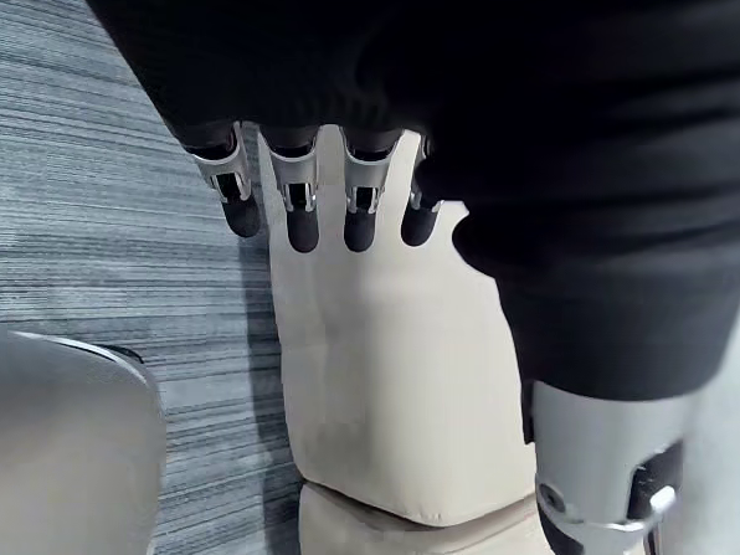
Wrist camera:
- Guess how far the spot at pixel 179,217 is from the lens. Give it in inches. A rough figure will do.
= 23
- Give me the depth of the spot at pixel 383,492. Give it in inches. A rough figure will do.
= 16
- Say the depth of the spot at pixel 679,347. Give it in inches. A rough figure will do.
= 2
